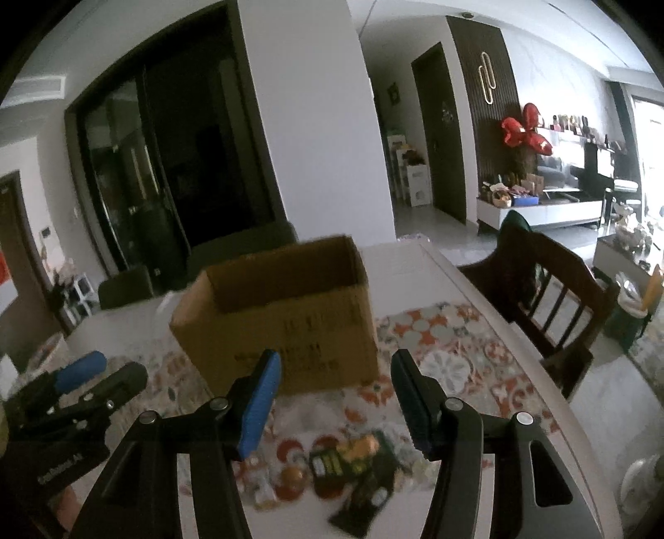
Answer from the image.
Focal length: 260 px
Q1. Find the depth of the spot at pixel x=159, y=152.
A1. 1.173 meters.

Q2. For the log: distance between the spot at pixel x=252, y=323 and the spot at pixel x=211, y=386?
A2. 0.143 meters.

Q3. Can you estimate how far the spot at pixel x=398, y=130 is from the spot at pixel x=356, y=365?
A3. 4.305 meters.

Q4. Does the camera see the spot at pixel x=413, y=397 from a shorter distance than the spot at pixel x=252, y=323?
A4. Yes.

